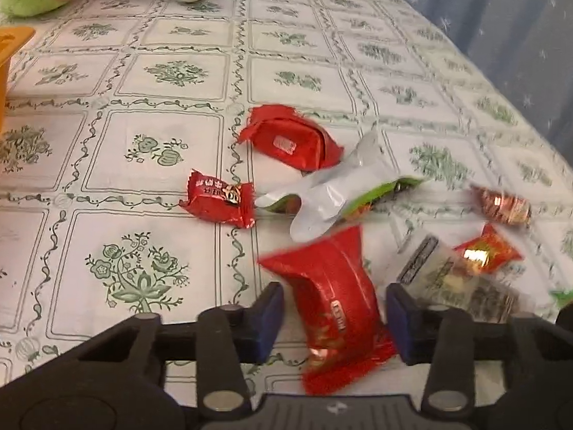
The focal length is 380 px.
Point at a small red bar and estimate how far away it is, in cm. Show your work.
Location: (218, 202)
Edges: (215, 222), (225, 181)
Size in pixels = √((225 - 215)² + (222 - 181)²) = 42 px
Actual size ≈ 2.1 cm
Depth = focal length × actual size / size in pixels = 380 × 2.1 / 42 = 19.0 cm
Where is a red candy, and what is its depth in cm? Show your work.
Location: (290, 137)
Edges: (282, 162), (303, 116)
Size in pixels = √((303 - 282)² + (162 - 116)²) = 51 px
Actual size ≈ 3.1 cm
Depth = focal length × actual size / size in pixels = 380 × 3.1 / 51 = 23.1 cm
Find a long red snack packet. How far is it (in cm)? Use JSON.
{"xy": [339, 305], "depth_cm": 15.0}
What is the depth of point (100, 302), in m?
0.14
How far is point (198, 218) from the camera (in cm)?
19.1
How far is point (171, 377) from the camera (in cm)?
13.1
